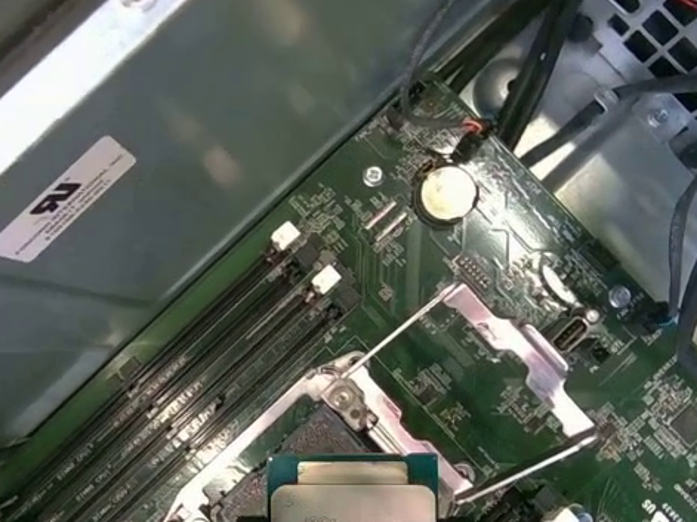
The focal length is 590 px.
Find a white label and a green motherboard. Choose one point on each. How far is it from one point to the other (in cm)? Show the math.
White label: pixel (107, 160), depth ≈ 10.8 cm
Green motherboard: pixel (679, 499), depth ≈ 21.2 cm
Offset in the image plane ≈ 19.6 cm
Depth offset = 21.2 − 10.8 = 10.4 cm
Straight-line distance = √(offset in the image plane² + depth offset²) = √(19.6² + 10.4²) = 22.2 cm
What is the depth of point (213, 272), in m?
0.217
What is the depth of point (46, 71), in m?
0.069
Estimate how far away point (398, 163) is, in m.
0.219
